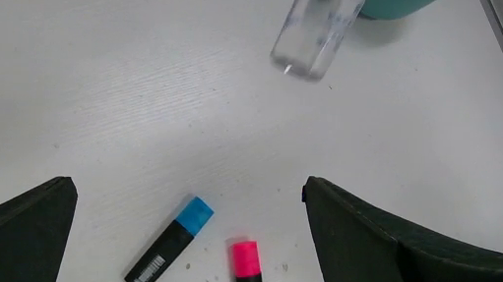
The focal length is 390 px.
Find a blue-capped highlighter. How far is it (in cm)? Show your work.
Pixel: (183, 230)
Endpoints: (158, 236), (178, 254)
Apparent size = √((178 − 158)² + (254 − 236)²) = 27 px
Real size ≈ 2.5 cm
Depth = focal length × real size / apparent size = 390 × 2.5 / 27 = 36.1 cm
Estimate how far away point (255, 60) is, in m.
0.445
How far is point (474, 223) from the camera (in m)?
0.507
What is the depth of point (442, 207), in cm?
49.4
